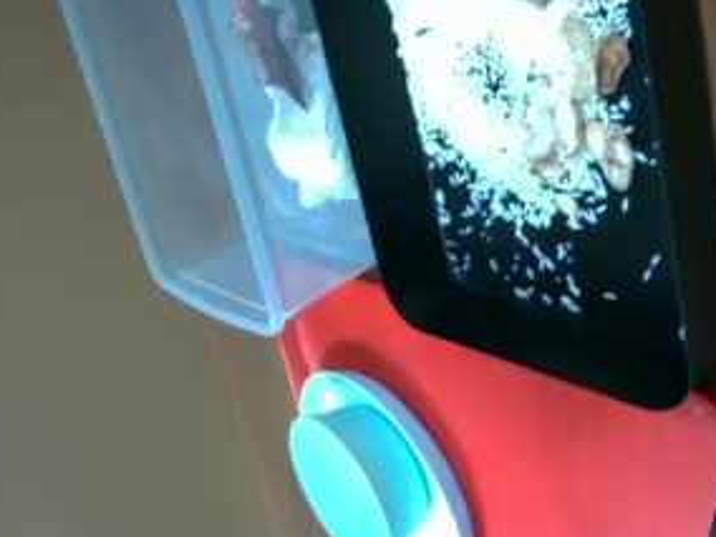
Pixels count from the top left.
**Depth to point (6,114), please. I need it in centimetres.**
Around 70.1 cm.

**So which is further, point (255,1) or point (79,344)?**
Point (79,344).

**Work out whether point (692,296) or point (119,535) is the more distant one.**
Point (119,535).

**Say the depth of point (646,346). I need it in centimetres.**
Around 36.1 cm.

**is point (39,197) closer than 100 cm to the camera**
Yes.

